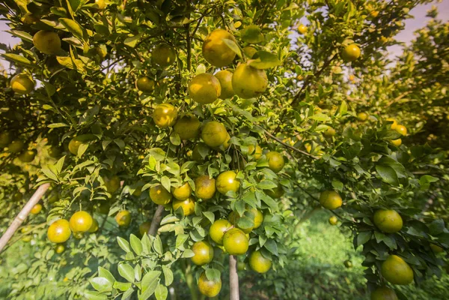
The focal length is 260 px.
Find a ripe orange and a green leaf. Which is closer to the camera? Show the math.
Ripe orange: at (218, 49), depth ≈ 51.5 cm
Green leaf: at (264, 60), depth ≈ 45.2 cm
Compare the depths: 45.2 < 51.5
Answer: green leaf
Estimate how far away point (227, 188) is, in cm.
72.5
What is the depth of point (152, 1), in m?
0.599
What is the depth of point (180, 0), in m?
0.616
